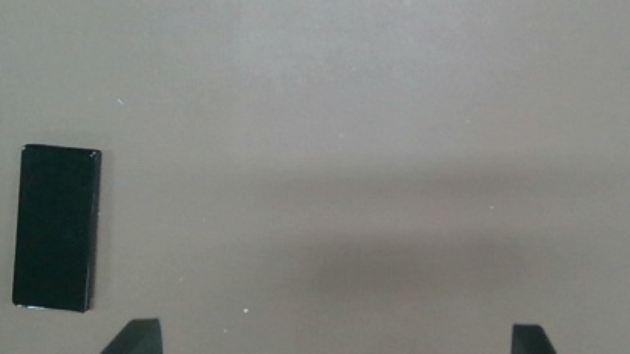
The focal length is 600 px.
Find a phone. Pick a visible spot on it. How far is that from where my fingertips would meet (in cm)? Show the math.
Where the fingertips would meet: pixel (343, 337), depth ≈ 16.4 cm
Phone: pixel (55, 229), depth ≈ 56.1 cm
Forward = object depth - fingertip depth = 56.1 - 16.4 = 39.7 cm
Right of the fingertips ≈ -30.0 cm
Down from the fingertips ≈ 4.2 cm
Distance = √(forward² + right² + down²) = √(39.7² + (-30.0)² + 4.2²) = 49.9 cm
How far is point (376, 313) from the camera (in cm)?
57.7
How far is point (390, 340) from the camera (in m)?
0.579
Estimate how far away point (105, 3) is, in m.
0.550
